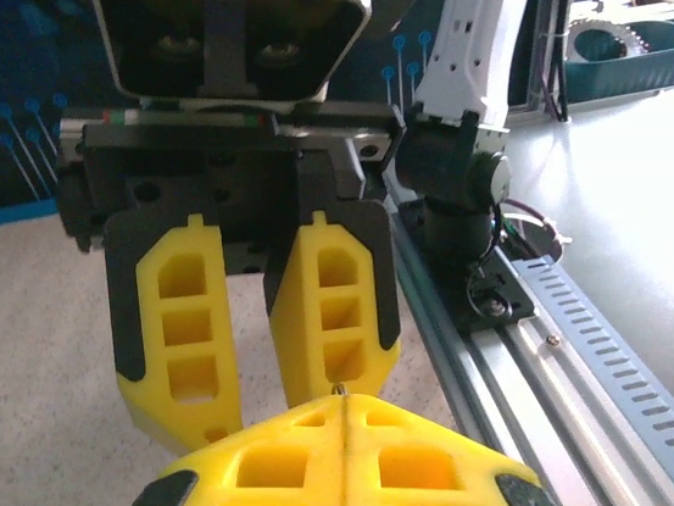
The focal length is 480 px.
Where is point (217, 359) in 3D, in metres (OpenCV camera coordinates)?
(-0.027, 0.024, 0.107)

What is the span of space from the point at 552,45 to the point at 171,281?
2.331ft

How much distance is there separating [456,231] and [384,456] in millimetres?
369

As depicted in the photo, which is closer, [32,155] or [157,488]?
[157,488]

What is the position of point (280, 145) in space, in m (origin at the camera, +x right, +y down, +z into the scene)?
(-0.015, -0.029, 0.127)

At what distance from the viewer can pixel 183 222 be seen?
0.369ft

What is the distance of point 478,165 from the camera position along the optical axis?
0.369 metres

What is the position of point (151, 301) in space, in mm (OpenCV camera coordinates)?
(-41, 11, 105)

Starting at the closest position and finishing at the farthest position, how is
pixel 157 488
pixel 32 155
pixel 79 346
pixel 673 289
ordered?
1. pixel 157 488
2. pixel 673 289
3. pixel 79 346
4. pixel 32 155

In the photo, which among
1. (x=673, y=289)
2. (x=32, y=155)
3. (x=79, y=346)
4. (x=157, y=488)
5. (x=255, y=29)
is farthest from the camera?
(x=32, y=155)

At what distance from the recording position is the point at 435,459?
0.070 metres

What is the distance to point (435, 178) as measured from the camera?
1.252 feet

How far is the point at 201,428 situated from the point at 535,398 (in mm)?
302

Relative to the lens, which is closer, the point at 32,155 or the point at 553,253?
the point at 553,253

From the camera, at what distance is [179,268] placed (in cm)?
11.2

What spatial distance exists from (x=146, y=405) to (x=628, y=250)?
1.569ft

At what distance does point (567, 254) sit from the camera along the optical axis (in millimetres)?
459

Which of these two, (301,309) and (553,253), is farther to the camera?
(553,253)

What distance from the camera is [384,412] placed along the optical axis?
0.082m

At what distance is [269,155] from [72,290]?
1.540ft

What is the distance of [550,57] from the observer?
668 millimetres

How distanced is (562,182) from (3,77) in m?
0.708

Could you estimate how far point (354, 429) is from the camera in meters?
0.075
